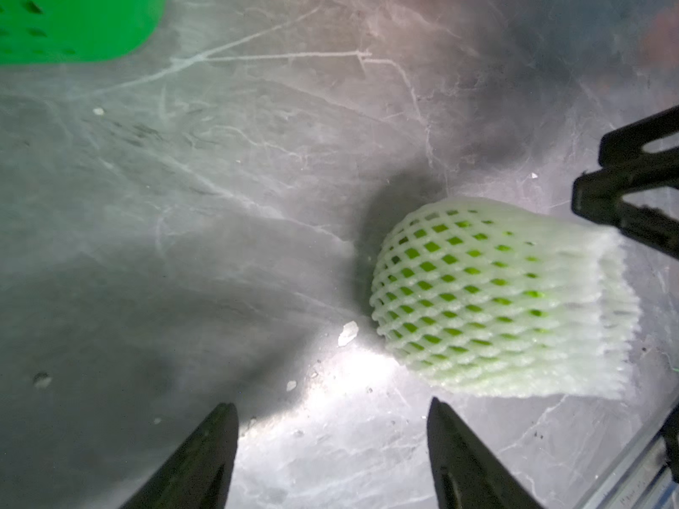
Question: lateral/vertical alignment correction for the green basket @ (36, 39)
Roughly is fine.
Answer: About 0.10 m left and 0.11 m up.

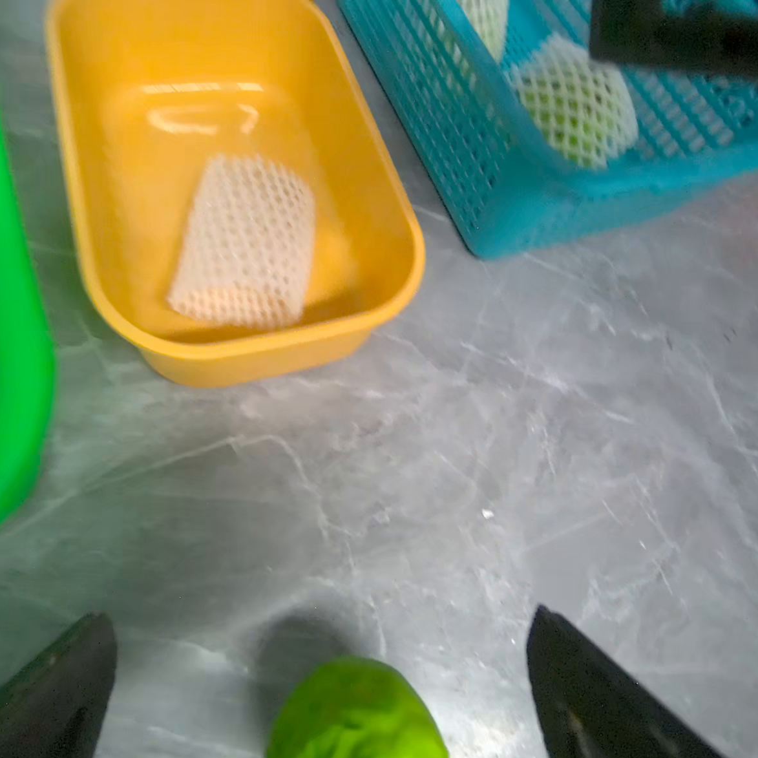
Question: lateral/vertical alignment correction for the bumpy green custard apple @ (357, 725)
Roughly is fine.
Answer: About 0.01 m right and 0.07 m down.

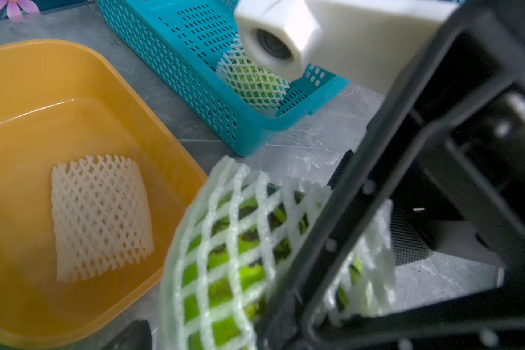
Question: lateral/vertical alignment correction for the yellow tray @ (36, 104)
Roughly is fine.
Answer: About 0.25 m left and 0.05 m up.

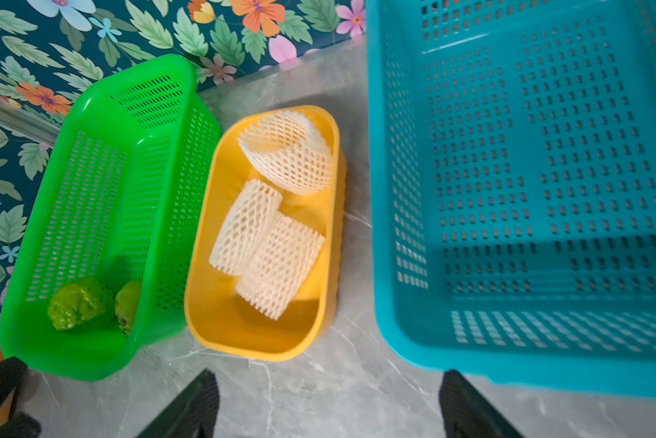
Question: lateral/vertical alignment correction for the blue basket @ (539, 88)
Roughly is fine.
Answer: About 0.21 m right and 0.08 m up.

